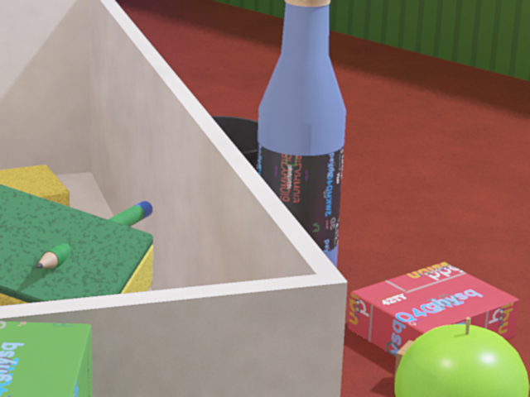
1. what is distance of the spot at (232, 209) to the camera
73.0 cm.
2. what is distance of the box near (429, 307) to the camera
88.9 cm.
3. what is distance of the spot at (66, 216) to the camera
70.5 cm.
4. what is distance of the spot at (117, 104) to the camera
102.9 cm.
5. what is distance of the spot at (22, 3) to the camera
110.0 cm.
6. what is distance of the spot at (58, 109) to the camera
114.3 cm.
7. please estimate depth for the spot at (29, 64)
112.1 cm.
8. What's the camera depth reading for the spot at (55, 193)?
104.5 cm.
